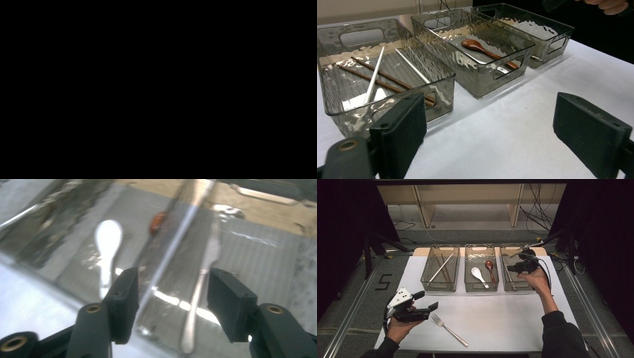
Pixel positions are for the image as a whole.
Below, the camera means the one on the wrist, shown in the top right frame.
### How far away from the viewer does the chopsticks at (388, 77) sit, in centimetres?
approx. 33.9 cm

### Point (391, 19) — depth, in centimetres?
approx. 38.3 cm

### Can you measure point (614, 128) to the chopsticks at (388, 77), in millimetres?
approx. 357 mm

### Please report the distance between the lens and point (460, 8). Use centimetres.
approx. 48.2 cm

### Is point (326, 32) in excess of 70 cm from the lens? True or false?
false

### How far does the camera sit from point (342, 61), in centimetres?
approx. 37.3 cm

